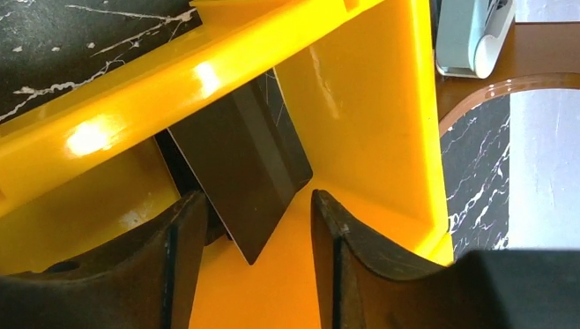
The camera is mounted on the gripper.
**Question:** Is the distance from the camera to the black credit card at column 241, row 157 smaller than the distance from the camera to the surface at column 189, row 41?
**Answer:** no

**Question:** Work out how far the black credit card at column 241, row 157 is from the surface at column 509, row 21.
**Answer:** 0.196 m

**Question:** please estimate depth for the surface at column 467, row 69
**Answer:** 0.237 m

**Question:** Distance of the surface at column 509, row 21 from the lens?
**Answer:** 0.240 m

